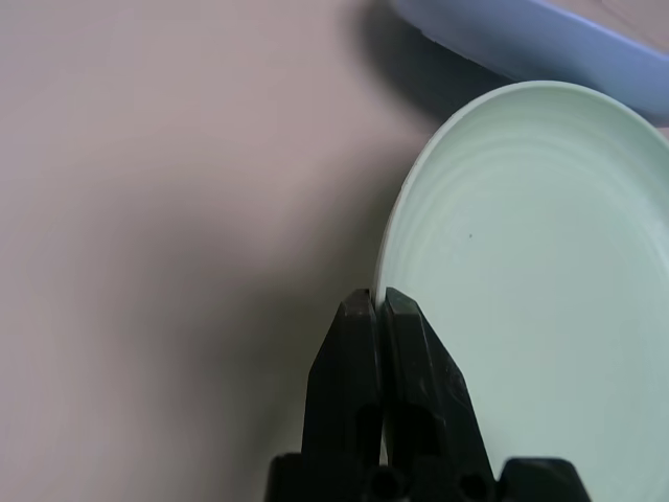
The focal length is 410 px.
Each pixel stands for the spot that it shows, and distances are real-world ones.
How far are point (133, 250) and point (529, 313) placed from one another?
6.78 inches

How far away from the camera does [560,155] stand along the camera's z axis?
16.9 cm

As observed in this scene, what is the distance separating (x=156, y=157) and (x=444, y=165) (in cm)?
14.1

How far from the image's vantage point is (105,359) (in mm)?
169

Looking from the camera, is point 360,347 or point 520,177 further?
point 520,177

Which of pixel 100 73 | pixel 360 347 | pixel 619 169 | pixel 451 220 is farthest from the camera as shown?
pixel 100 73

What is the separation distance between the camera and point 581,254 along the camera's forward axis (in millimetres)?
171

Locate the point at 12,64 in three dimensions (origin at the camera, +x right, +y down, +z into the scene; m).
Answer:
(-0.155, -0.090, 0.192)

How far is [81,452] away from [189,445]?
40mm

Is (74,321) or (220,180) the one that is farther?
(220,180)

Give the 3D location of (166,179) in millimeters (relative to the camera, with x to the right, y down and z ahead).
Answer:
(-84, -36, 200)

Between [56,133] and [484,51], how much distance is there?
0.22m

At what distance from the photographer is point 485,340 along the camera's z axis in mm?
150

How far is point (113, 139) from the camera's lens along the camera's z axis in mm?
197

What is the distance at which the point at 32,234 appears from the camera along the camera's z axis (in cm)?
17.4

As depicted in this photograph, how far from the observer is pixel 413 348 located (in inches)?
3.36

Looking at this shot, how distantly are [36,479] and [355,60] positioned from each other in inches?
10.53

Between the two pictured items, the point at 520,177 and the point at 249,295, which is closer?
the point at 520,177

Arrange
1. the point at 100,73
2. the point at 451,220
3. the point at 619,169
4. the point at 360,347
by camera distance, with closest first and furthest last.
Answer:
1. the point at 360,347
2. the point at 451,220
3. the point at 619,169
4. the point at 100,73

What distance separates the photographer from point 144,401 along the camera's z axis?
0.557 ft

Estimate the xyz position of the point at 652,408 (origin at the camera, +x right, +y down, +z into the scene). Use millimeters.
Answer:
(125, 62, 161)

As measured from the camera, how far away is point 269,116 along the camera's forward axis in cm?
23.0

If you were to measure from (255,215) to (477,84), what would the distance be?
19.4 cm
